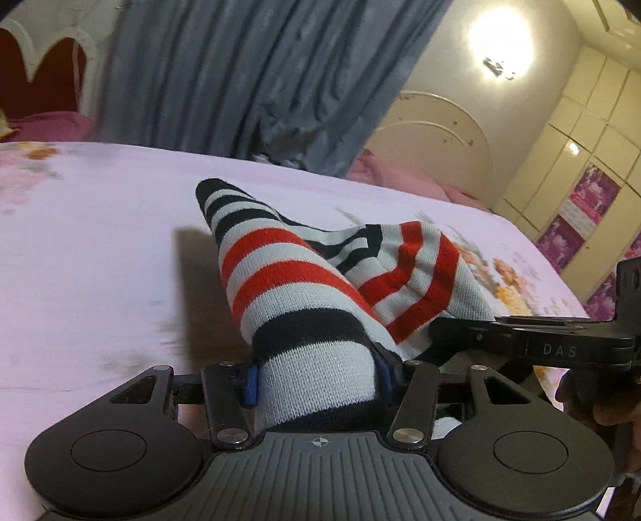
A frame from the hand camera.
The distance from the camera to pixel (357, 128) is 149.1 cm.
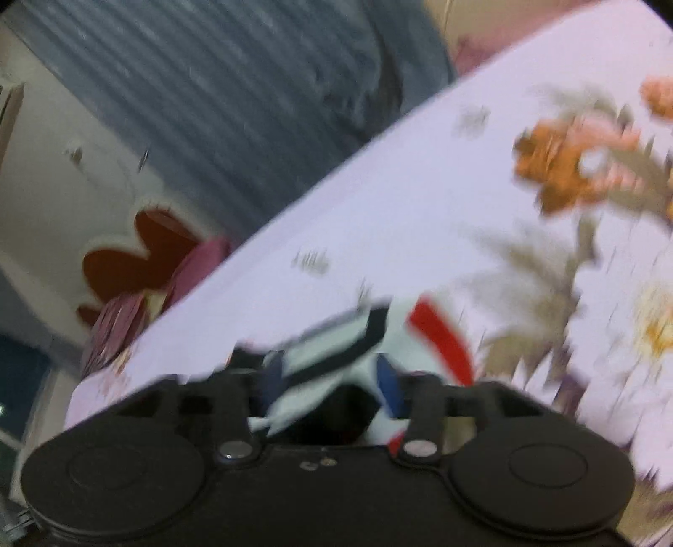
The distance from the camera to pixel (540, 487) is 3.9 cm.
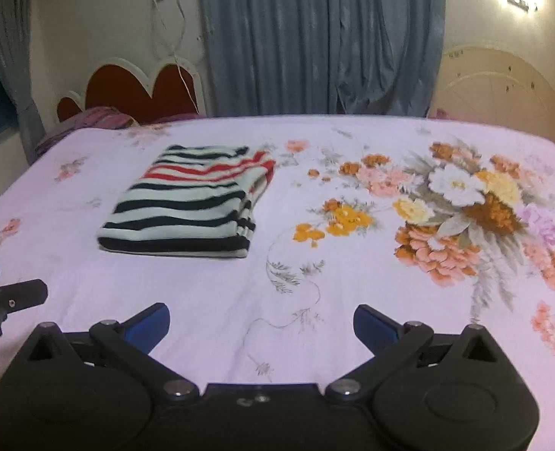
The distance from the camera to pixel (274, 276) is 30.9 cm.
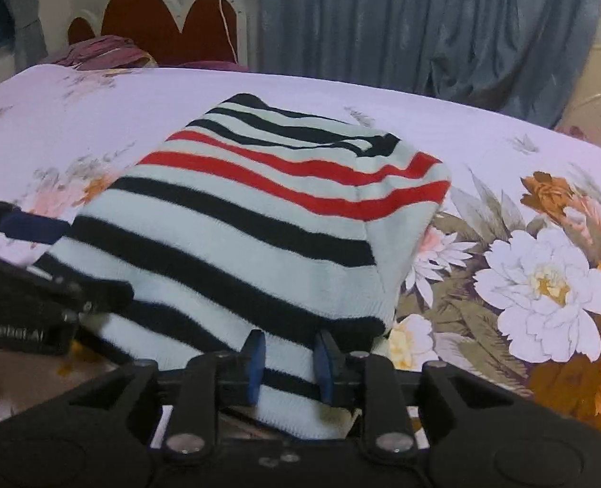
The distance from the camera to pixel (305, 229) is 19.8 cm.
